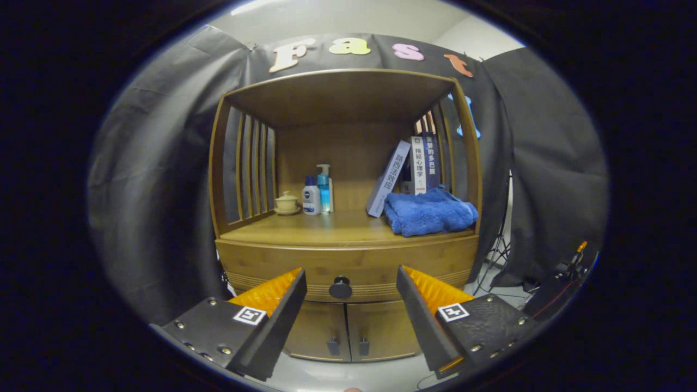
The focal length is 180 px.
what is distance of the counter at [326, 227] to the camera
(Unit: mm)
388 mm
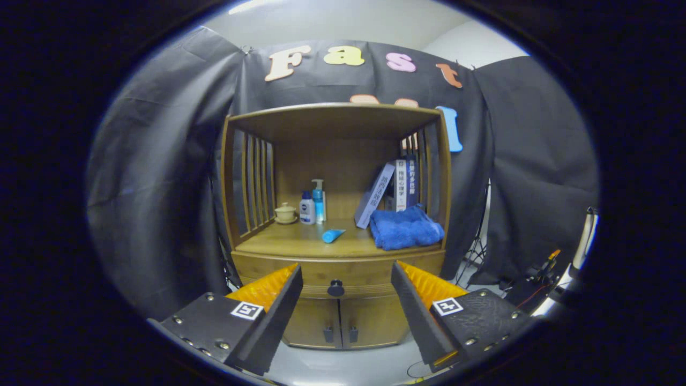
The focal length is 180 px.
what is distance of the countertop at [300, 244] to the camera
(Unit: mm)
430 mm
